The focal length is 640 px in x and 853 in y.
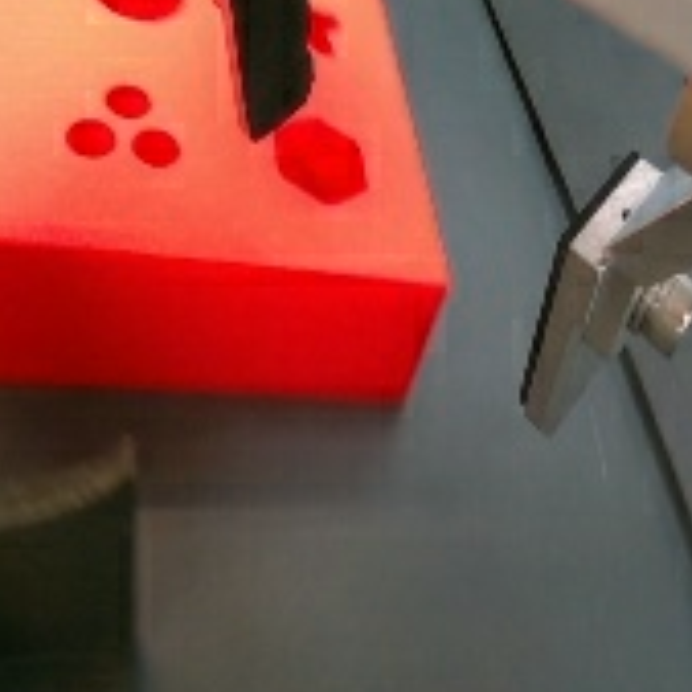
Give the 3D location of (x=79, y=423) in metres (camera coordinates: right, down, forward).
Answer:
(-0.087, 0.019, 0.212)

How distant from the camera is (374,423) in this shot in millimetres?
243

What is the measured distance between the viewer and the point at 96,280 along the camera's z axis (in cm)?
19.1

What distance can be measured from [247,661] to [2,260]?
11.1cm

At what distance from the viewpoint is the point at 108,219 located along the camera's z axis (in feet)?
0.629

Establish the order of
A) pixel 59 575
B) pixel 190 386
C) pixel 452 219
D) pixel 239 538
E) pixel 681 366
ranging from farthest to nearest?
pixel 452 219 > pixel 681 366 > pixel 190 386 > pixel 239 538 > pixel 59 575

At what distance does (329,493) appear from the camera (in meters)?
0.223

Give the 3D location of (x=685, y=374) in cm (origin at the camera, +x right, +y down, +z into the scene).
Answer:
(14.7, 0.9, 27.0)

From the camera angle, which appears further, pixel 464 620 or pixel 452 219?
pixel 452 219

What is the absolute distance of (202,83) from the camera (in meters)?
0.236

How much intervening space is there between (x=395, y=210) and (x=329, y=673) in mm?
118

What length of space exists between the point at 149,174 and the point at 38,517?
0.101 m

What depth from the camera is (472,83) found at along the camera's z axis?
1.282ft

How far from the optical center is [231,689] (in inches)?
7.20

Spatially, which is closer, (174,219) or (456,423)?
(174,219)

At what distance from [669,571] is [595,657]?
0.164ft

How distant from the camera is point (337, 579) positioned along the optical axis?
0.208 meters

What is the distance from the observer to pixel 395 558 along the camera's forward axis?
0.216 meters

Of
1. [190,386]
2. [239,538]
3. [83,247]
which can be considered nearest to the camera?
[83,247]

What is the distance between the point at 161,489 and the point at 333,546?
58 millimetres

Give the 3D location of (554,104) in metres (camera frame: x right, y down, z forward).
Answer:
(0.123, -0.107, 0.373)

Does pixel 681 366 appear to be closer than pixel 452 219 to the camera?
Yes

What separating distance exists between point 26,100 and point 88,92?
19 millimetres
